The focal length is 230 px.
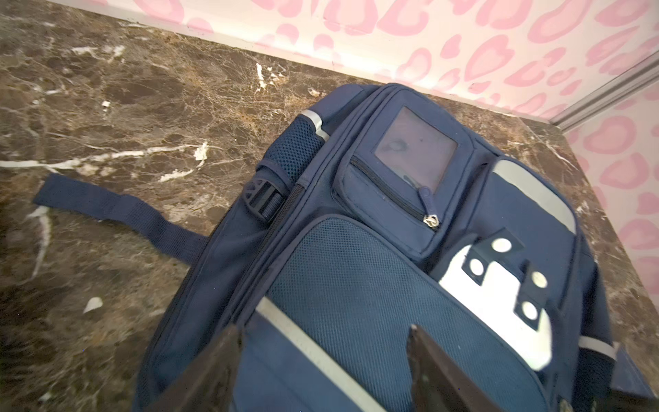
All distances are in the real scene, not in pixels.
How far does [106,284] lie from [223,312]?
0.101m

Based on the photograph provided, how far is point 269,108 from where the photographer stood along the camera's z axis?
282mm

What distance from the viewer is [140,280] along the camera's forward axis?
0.599 feet

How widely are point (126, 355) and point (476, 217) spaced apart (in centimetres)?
32.4

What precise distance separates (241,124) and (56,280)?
196 millimetres

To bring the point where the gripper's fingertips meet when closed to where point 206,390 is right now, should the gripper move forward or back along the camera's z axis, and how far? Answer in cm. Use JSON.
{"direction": "back", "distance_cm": 2.5}

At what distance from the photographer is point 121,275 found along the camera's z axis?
18.0 centimetres

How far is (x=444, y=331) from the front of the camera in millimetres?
187

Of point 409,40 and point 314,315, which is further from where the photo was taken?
point 409,40

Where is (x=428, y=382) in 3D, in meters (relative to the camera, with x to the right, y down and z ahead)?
(0.035, 0.055, 0.076)

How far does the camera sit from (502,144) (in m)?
0.408

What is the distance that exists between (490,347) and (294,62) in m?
0.372

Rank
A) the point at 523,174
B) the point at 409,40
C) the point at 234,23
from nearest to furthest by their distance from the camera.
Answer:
the point at 523,174
the point at 234,23
the point at 409,40

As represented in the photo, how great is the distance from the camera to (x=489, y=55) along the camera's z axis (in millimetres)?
384

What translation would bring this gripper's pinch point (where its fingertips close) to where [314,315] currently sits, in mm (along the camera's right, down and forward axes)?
(-4, 22, 70)

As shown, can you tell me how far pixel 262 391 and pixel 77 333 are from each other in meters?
0.137

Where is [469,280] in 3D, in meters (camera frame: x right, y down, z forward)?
(0.136, 0.064, 0.210)

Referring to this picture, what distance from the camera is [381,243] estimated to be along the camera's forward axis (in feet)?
0.652

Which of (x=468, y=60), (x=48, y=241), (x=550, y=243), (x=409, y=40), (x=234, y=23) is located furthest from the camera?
(x=468, y=60)

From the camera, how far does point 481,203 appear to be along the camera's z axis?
0.251 m

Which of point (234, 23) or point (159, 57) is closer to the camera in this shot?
point (159, 57)

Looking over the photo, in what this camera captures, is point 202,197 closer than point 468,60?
Yes

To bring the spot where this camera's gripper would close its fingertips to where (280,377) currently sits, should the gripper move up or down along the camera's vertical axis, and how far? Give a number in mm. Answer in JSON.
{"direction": "down", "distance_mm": 51}

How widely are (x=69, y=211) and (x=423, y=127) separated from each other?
0.340 meters

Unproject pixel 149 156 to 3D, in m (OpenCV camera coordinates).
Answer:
(-0.164, -0.043, 0.219)

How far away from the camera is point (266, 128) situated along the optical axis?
27.0 cm

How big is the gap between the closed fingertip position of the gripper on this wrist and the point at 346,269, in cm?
9.1
